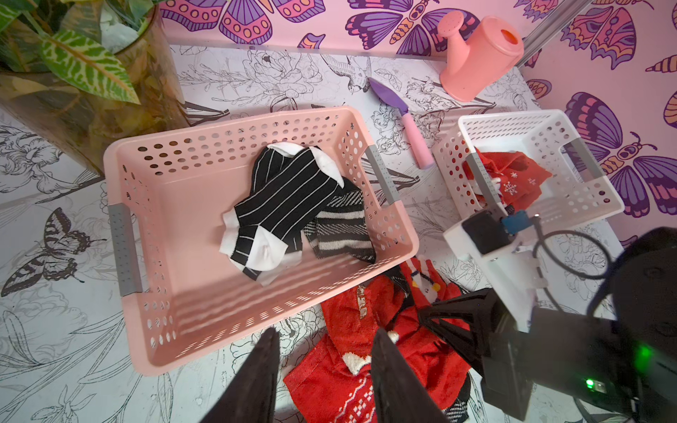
Question: Does the end effector have to travel left to line up with the pink handle near column 421, row 153?
Answer: no

Question: Check whether the pink basket near column 177, row 175 sits less than 9 in away from the jaw tips.
Answer: no

Question: find the forward offset of the pink handle near column 421, row 153 from the fingertips along the gripper's axis
A rough figure will do.
Answer: 14 in from the fingertips.

